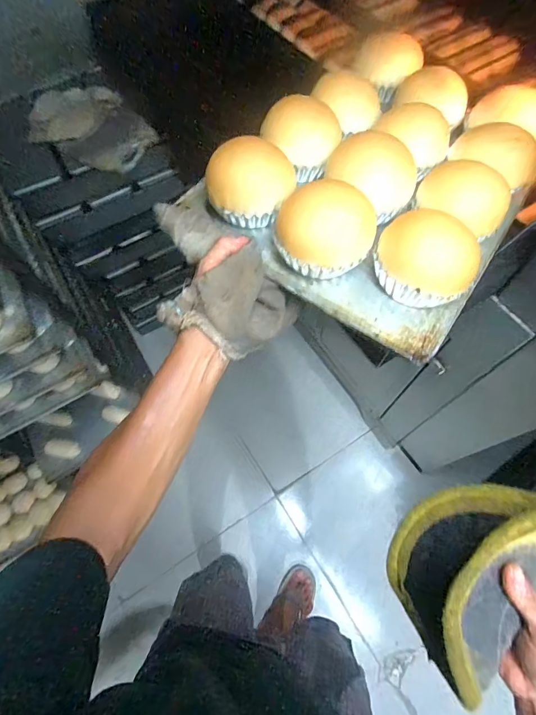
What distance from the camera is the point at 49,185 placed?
34.86 inches

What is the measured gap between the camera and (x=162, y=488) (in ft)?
1.192

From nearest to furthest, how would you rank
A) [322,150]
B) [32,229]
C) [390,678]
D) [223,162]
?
[223,162] → [322,150] → [32,229] → [390,678]

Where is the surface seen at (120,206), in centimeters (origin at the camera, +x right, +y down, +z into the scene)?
(-42.5, -43.7, 105.5)

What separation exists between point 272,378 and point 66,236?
78.5 centimetres

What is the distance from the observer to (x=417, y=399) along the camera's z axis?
1.182 meters

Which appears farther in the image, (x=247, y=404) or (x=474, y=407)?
(x=247, y=404)

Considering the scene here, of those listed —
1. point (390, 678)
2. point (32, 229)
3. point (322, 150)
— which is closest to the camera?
point (322, 150)

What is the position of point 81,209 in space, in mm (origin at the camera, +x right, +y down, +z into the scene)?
(-496, -393, 975)

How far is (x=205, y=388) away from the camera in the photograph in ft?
1.256

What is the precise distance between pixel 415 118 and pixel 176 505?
120.6 cm

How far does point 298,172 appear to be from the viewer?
1.428ft

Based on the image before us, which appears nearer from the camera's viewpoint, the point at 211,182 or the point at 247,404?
the point at 211,182

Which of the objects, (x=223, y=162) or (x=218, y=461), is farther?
(x=218, y=461)

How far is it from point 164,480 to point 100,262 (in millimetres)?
960

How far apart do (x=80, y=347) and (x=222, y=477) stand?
2.367 ft

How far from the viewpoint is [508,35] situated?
2.574ft

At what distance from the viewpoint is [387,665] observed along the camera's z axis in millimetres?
1085

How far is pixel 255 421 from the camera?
4.377 ft

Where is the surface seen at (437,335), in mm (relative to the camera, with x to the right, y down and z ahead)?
(164, -21, 355)

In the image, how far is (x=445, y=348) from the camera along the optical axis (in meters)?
1.074

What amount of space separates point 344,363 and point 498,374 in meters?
0.549

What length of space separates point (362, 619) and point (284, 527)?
1.183ft
